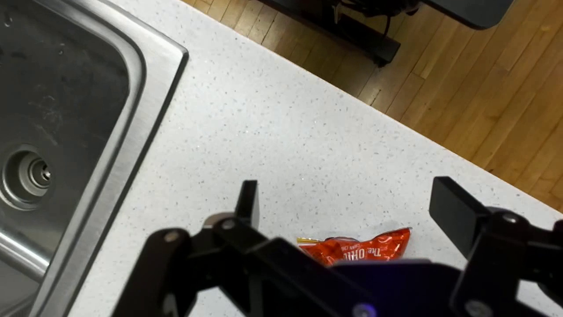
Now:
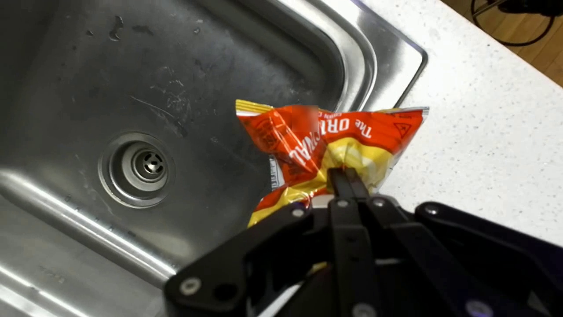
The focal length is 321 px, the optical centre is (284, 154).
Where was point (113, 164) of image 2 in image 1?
[7, 172]
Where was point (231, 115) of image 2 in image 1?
[94, 122]
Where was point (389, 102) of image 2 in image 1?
[161, 93]
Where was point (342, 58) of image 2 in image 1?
[123, 60]
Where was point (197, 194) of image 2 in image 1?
[75, 196]
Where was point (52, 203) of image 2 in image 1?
out of view
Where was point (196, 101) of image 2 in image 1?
[66, 113]
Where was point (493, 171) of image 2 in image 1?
[261, 149]
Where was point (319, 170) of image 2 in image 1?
out of view
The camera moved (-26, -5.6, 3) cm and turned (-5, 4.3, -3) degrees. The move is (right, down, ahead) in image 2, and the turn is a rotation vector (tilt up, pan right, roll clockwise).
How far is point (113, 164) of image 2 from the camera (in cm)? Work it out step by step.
In image 1: (7, 172)
Lens distortion: small
With the camera's turn undone = (7, 172) rotated by (5, -4.3, 3) degrees = (-38, 128)
Disparity in x = -38 - 113 = -151 px
Pixels from centre = -38 - 284 = -322 px
Depth = (focal length × move right - pixels from centre × move ahead) / disparity = (321 × (-26) - (-322) × 3) / (-151) = (-8346 - (-966)) / (-151) = -7380 / (-151) = 48.9 cm
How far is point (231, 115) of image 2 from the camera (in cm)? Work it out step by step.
In image 1: (94, 122)
Lens distortion: small
With the camera's turn undone = (94, 122) rotated by (5, -4.3, 3) degrees = (60, 80)
Disparity in x = 60 - 231 = -171 px
Pixels from centre = 60 - 284 = -224 px
Depth = (focal length × move right - pixels from centre × move ahead) / disparity = (321 × (-26) - (-224) × 3) / (-171) = (-8346 - (-672)) / (-171) = -7674 / (-171) = 44.9 cm
